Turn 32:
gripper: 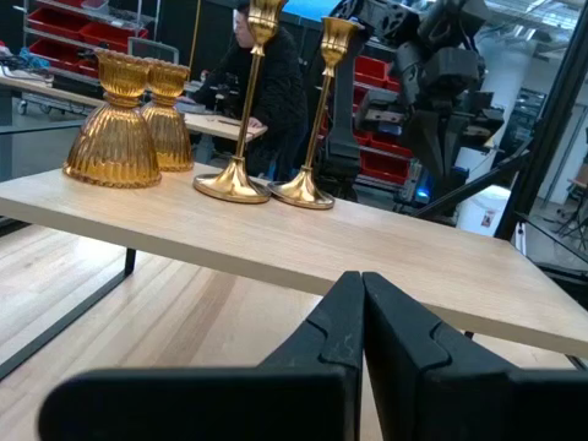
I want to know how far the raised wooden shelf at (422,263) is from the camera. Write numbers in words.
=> Twenty-nine centimetres.
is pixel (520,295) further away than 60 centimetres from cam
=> No.
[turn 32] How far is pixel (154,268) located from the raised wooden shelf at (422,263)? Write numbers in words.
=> Thirty-four centimetres.
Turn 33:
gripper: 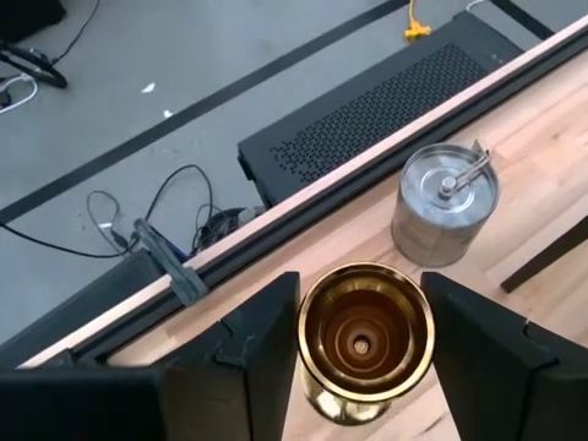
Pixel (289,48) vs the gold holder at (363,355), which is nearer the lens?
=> The gold holder at (363,355).
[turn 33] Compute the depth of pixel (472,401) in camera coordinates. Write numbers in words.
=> Seven centimetres.
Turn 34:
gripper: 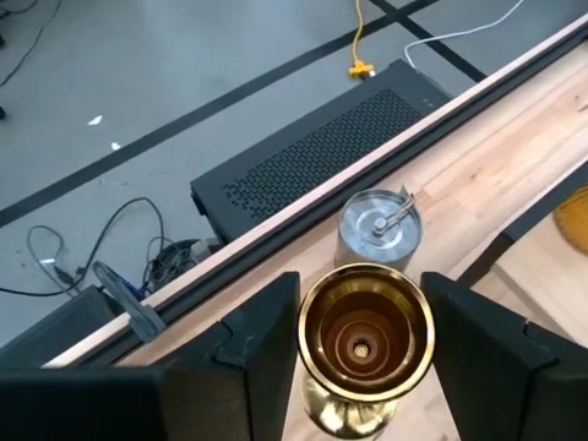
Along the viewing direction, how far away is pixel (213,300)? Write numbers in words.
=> Forty-two centimetres.
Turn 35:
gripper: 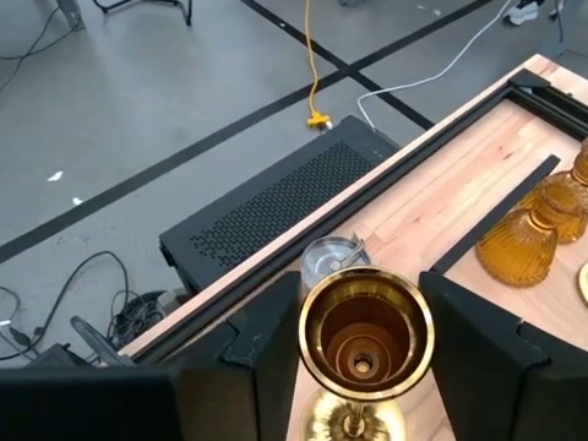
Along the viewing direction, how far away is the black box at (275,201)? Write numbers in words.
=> Seventy-eight centimetres.
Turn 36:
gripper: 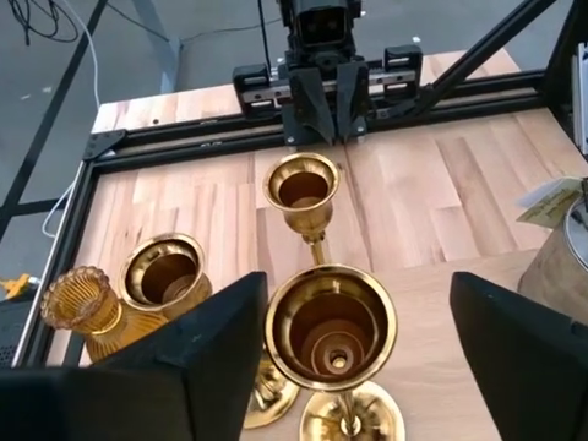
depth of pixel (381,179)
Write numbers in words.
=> Fifty-seven centimetres.
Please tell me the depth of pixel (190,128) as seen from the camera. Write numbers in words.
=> Sixty-six centimetres.
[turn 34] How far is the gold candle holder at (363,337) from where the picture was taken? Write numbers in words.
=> Ten centimetres.
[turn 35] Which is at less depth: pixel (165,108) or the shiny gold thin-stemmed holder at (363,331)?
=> The shiny gold thin-stemmed holder at (363,331).
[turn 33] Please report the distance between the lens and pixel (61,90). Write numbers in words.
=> One hundred seventy-three centimetres.
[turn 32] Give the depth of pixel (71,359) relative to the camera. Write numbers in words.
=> Thirty-three centimetres.
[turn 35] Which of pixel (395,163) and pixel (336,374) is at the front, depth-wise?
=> Pixel (336,374).
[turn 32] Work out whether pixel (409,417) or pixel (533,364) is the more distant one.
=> Pixel (533,364).
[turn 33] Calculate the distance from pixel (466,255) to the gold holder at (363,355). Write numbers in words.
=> Thirty centimetres.
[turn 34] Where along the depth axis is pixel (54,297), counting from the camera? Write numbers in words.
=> One hundred thirty-two centimetres.
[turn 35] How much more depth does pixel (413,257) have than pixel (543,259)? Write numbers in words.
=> Twenty centimetres.
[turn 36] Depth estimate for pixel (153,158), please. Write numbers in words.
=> Sixty-four centimetres.
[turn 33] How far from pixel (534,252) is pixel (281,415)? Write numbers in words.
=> Thirty-five centimetres.
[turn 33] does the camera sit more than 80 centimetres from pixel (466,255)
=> No.
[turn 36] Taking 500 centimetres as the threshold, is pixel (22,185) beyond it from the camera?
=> No.
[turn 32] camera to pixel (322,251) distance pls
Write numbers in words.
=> Twenty-seven centimetres.
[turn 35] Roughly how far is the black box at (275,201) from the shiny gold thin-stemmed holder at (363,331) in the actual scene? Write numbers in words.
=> Sixty-nine centimetres.
